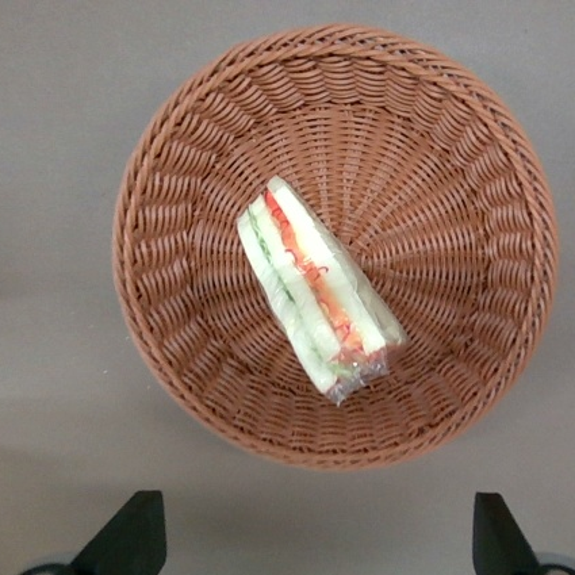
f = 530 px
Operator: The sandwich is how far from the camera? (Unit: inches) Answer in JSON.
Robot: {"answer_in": 11.8}
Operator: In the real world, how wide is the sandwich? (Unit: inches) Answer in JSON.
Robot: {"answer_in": 2.2}
